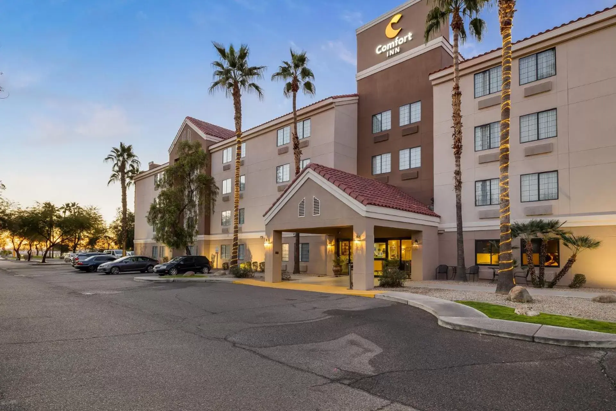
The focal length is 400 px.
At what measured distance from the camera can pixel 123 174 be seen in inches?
1934

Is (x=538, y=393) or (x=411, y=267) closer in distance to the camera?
(x=538, y=393)

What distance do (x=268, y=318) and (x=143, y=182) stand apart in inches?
1722

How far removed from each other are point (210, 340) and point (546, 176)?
712 inches

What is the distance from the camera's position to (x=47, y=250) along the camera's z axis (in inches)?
2154

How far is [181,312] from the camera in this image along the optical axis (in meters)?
12.1

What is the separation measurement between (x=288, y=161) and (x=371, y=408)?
26.3m

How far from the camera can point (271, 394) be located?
5355 millimetres

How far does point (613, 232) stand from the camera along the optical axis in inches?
680

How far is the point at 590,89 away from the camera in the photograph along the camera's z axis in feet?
59.7

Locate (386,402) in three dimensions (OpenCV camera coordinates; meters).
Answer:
(1.00, 2.51, 5.08)

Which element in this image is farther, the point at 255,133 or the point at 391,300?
the point at 255,133

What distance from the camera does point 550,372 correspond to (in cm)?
621

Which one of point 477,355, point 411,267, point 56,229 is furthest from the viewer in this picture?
point 56,229

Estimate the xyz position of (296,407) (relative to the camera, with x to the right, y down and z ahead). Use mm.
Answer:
(-140, 2487, 4898)

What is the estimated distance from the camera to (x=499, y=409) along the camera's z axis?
16.0ft

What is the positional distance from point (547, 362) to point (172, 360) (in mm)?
6405

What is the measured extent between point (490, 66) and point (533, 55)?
209 centimetres

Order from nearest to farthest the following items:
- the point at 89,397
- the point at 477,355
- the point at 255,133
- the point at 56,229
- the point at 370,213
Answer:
the point at 89,397 < the point at 477,355 < the point at 370,213 < the point at 255,133 < the point at 56,229

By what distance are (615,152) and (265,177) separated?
22.5 meters

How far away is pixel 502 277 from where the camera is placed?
14922mm

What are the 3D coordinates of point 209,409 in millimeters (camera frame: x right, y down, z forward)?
(-1186, 2470, 4820)

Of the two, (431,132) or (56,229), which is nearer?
(431,132)
